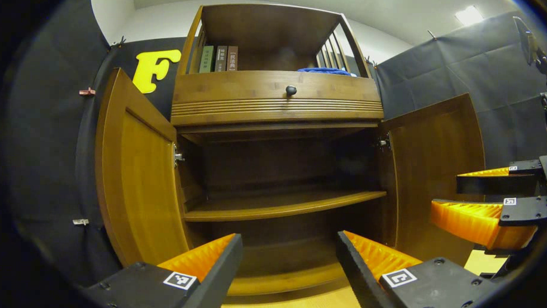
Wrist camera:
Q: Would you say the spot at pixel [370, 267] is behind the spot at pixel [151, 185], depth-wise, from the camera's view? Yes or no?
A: No
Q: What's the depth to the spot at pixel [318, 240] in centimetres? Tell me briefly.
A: Close to 79.7 centimeters.
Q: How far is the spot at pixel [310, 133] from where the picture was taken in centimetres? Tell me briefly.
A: Close to 53.5 centimeters.
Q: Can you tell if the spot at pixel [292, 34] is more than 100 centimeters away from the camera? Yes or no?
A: No
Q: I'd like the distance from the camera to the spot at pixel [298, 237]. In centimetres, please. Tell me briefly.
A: 78.8 centimeters from the camera.
